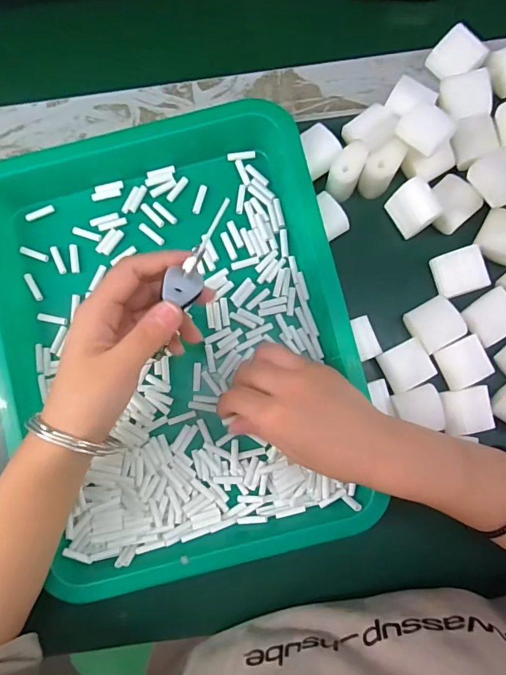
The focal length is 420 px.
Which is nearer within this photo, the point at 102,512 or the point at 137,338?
the point at 137,338

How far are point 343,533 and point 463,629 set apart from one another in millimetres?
91

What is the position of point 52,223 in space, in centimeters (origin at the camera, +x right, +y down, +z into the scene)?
(-16.2, -9.1, 35.1)

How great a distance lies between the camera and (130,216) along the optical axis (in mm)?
349

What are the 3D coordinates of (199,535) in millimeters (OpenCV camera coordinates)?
(-40, 148, 304)

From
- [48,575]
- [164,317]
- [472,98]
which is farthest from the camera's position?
[472,98]

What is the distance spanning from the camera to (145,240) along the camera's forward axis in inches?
13.62

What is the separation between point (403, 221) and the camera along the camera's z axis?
0.331m

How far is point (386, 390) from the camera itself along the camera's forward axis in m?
0.315

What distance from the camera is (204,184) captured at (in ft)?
1.151

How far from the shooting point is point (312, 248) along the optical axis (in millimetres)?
327

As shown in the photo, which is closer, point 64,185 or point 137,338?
point 137,338

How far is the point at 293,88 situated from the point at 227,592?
42.6 cm

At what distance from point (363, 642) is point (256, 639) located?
0.075 m

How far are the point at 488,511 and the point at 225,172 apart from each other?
12.24 inches

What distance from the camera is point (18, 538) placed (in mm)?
247

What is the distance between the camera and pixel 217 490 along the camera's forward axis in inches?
12.43

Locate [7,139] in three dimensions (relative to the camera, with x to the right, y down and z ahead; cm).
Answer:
(-20.7, -16.5, 37.2)

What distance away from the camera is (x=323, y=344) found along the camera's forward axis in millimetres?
324

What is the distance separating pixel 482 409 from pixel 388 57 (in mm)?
298

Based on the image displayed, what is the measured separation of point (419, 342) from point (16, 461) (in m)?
0.284

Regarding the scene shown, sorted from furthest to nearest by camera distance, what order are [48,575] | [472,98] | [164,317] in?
[472,98] → [48,575] → [164,317]
